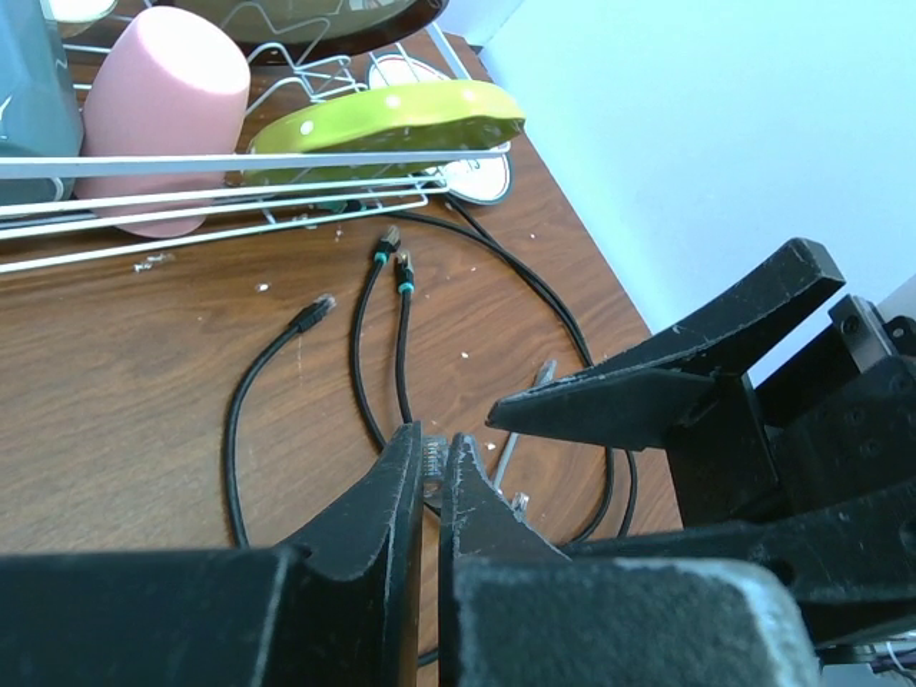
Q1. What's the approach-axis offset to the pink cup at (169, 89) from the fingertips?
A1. About 0.183 meters.

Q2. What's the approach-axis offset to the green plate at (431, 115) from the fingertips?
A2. About 0.211 meters.

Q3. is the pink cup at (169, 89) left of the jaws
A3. Yes.

